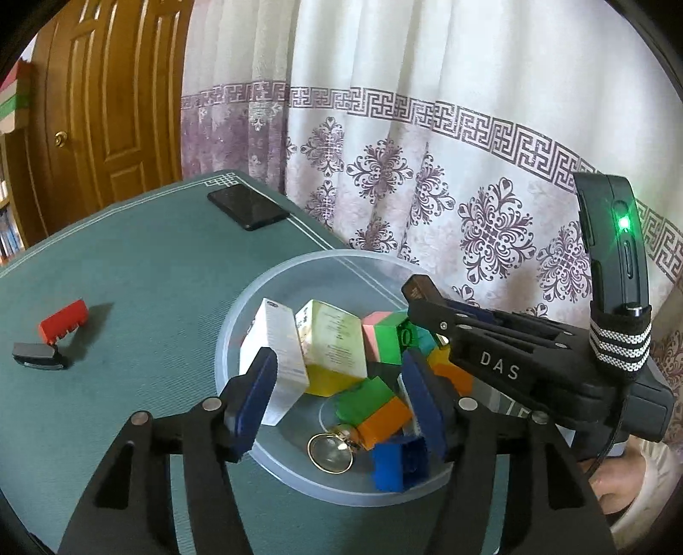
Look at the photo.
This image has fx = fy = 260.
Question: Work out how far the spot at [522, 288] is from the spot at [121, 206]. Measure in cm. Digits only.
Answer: 72.8

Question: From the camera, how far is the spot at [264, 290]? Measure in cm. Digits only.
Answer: 22.3

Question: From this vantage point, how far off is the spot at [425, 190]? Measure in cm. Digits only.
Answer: 36.6

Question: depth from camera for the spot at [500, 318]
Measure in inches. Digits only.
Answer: 6.2

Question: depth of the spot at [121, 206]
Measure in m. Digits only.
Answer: 0.380

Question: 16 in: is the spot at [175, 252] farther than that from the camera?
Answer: No

